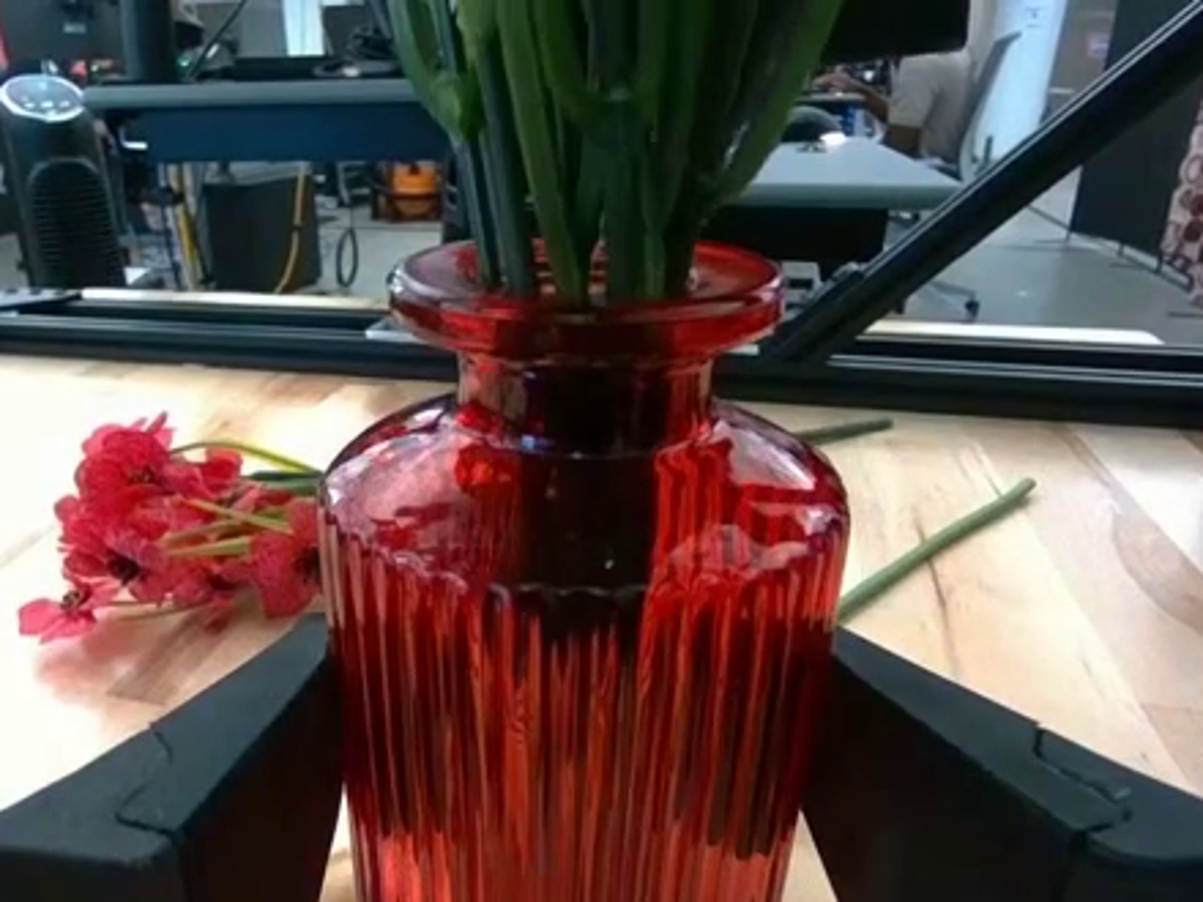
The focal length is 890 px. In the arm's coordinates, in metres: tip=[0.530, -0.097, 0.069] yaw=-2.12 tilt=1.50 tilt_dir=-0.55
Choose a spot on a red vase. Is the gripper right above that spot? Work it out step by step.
Red vase: at (583, 534)
Spot straight below the gripper: below the image
Error right in the image ≈ -0.002 m
Error up in the image ≈ -0.024 m, after correcting for the viewing angle (in raw pixels, the point is above the landing spot)
Image right, in the arm's axes = (cos(yaw), sin(yaw)) = (cos(-2.12), sin(-2.12)) = (-0.522, -0.853)
Image up, in the arm's axes = (-sin(yaw), cos(yaw)) = (0.853, -0.522)
Move = error right * image right + error up * image up = -0.002 * (-0.522, -0.853) + (-0.024) * (0.853, -0.522) = (-0.019, 0.014) m
Target = tip + move = (0.530, -0.097) + (-0.019, 0.014) = (0.511, -0.083) m
Length of the move = sqrt((-0.019)^2 + 0.014^2) = 0.024 m
Lined up (within 0.02 m)? 0.024 >= 0.02, so no
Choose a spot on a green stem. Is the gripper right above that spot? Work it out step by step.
Green stem: at (1010, 501)
Spot straight below the gripper: below the image
Error right in the image ≈ 0.185 m
Error up in the image ≈ 0.208 m
Image right, in the arm's axes = (cos(yaw), sin(yaw)) = (cos(-2.12), sin(-2.12)) = (-0.522, -0.853)
Image up, in the arm's axes = (-sin(yaw), cos(yaw)) = (0.853, -0.522)
Move = error right * image right + error up * image up = 0.185 * (-0.522, -0.853) + 0.208 * (0.853, -0.522) = (0.081, -0.266) m
Target = tip + move = (0.530, -0.097) + (0.081, -0.266) = (0.611, -0.363) m
Length of the move = sqrt(0.081^2 + (-0.266)^2) = 0.278 m
Lined up (within 0.02 m)? 0.278 >= 0.02, so no
